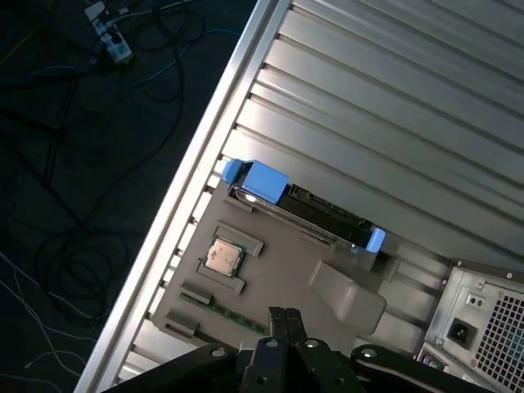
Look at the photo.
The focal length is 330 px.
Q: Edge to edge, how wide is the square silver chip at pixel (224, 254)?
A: ~3.5 centimetres
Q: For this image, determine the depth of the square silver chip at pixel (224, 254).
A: ~35.2 centimetres
